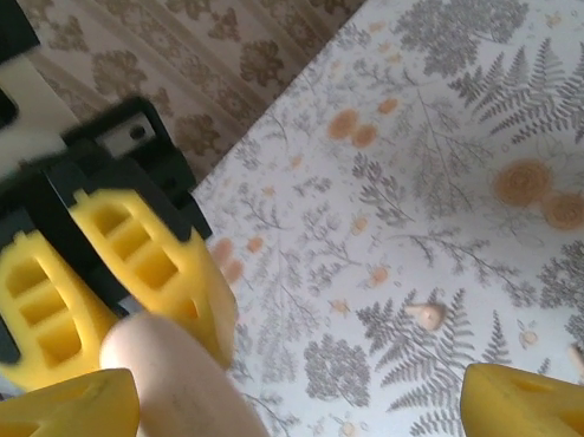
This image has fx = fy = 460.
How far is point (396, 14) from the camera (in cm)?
54.6
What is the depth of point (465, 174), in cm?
37.9
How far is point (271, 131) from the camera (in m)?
0.597
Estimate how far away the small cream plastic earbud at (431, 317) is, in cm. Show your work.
Actual size: about 2.3 cm
Edges: (413, 317), (445, 317)
Size in the image = 445 - 413 = 32 px
Depth = focal length * actual size / size in the image = 460 * 2.3 / 32 = 33.1 cm
